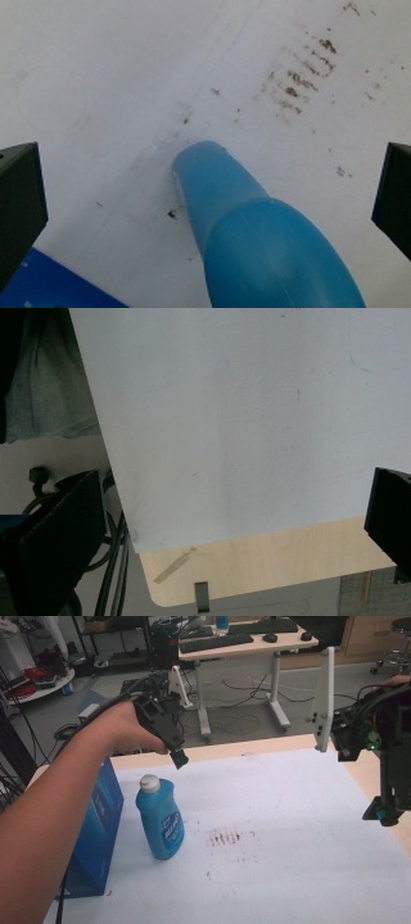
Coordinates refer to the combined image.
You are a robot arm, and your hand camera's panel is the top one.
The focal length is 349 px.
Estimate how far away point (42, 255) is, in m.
0.269
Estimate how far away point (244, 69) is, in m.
0.270
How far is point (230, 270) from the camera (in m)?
0.122
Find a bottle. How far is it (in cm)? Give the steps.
Position in the image: (271, 251)
Edge pixels: (205, 265), (318, 231)
Apparent size = sqrt((318 - 205)^2 + (265 - 231)^2) = 118 px
Actual size: about 4.4 cm
Depth = focal length * actual size / apparent size = 349 * 4.4 / 118 = 13.0 cm
